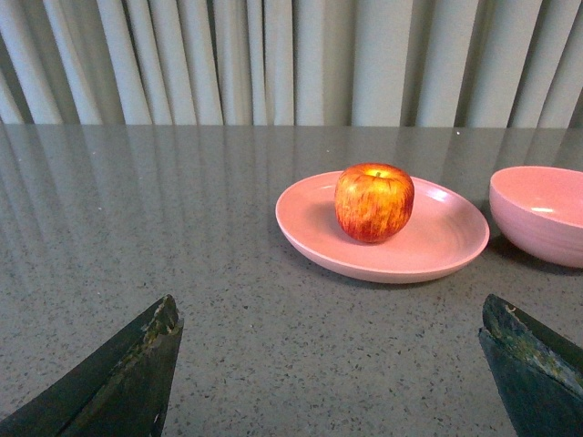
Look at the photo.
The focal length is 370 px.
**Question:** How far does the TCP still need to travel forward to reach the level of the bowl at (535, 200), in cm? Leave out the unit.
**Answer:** 25.8

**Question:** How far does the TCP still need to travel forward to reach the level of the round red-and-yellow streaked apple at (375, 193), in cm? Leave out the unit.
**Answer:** 18.9

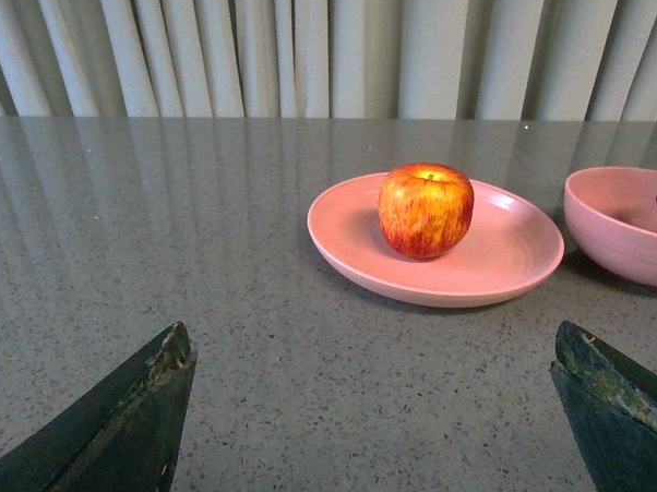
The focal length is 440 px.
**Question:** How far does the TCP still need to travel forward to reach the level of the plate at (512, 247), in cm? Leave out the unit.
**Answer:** 21.5

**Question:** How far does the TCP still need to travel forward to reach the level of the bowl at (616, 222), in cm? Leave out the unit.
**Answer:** 16.0

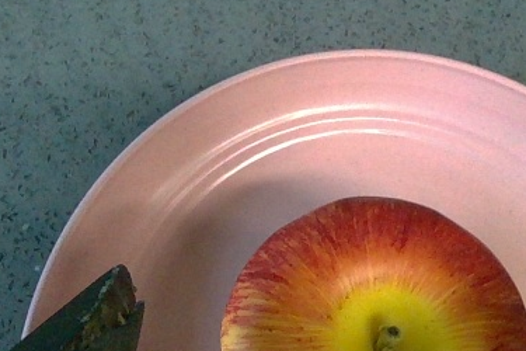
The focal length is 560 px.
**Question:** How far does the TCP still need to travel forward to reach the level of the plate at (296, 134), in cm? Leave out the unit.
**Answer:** 9.7

